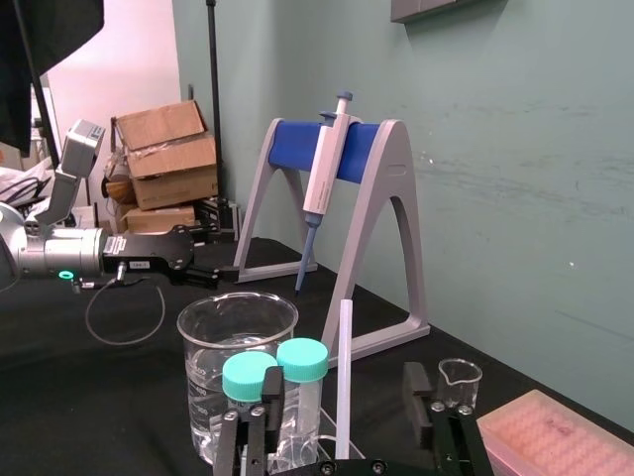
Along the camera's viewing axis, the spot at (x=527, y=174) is 66.9 centimeters out.
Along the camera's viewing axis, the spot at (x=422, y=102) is 83.9 centimeters out.
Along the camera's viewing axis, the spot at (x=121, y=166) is 203.2 centimeters out.
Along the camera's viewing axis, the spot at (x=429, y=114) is 82.8 centimeters out.
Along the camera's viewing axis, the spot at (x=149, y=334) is 47.1 centimeters out.
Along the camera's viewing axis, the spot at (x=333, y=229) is 120.0 centimeters out.
